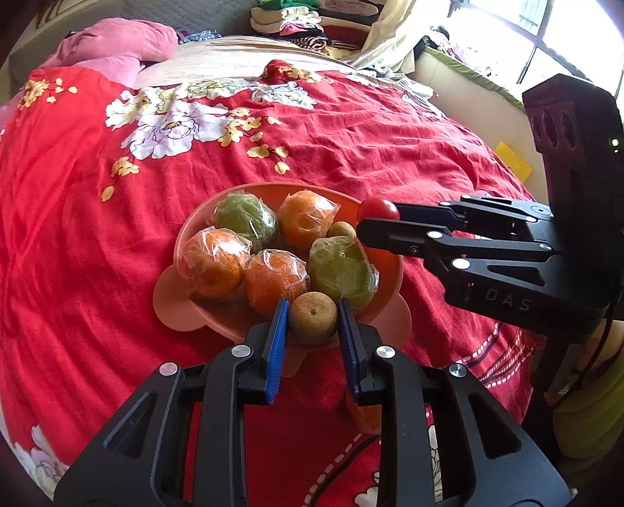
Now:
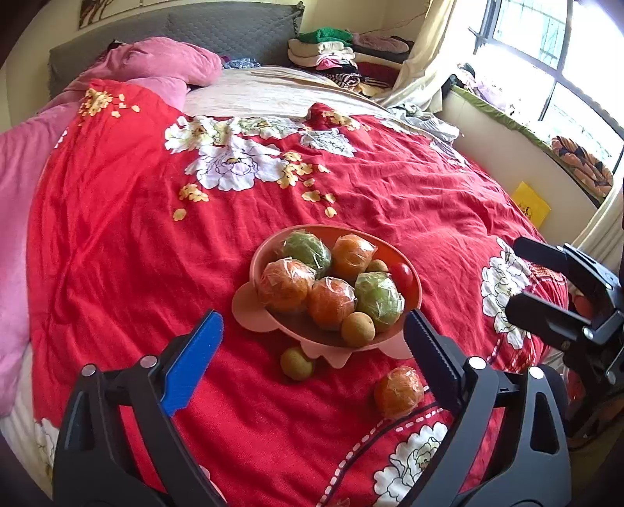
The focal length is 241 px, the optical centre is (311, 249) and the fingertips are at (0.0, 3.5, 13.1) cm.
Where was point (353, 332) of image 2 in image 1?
[304, 323]
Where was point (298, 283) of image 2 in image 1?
[224, 262]
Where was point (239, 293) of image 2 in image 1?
[161, 280]
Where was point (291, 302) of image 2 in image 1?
[220, 287]
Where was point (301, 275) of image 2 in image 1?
[228, 251]
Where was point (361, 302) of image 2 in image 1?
[316, 279]
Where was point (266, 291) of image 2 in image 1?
[185, 276]
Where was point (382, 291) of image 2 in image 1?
[344, 263]
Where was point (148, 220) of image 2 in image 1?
[78, 206]
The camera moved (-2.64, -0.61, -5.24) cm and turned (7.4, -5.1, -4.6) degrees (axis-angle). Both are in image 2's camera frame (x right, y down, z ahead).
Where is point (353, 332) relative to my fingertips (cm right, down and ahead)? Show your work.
In image 1: (304, 323)
Lens distortion: too large to triangulate
Estimated depth ≈ 16.4 cm
Right of the camera ≈ 3.0 cm
Down from the camera ≈ 6.0 cm
From the fingertips = (right, down, depth) - fingertips = (3.0, 6.0, 16.4) - (0.0, 3.5, 13.1) = (3.0, 2.5, 3.3) cm
If I closed now, would that point be between the fingertips? no
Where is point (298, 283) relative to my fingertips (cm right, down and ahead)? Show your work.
In image 1: (224, 262)
Lens distortion: small
Corrected for the turn = (224, 262) rotated by (-7.4, 5.1, 4.6) degrees = (245, 287)
Parallax in x = 245 - 298 = -53 px
Pixels from centre = 245 - 311 = -66 px
Depth = (focal length * move right - pixels from centre * move ahead) / parallax = (241 * (-2.64) - (-66) * (-5.24)) / (-53) = (-636.24 - 345.84) / (-53) = -982.08 / (-53) = 18.5 cm
Right of the camera = (x - centre x) * depth / focal length = (298 - 311) * 18.5 / 241 = -1.0 cm
Down from the camera = (y - centre y) * depth / focal length = (283 - 249) * 18.5 / 241 = 2.6 cm
From the fingertips = (right, down, depth) - fingertips = (-1.0, 2.6, 18.5) - (0.0, 3.5, 13.1) = (-1.0, -0.9, 5.4) cm
If I closed now, would that point be between the fingertips? no
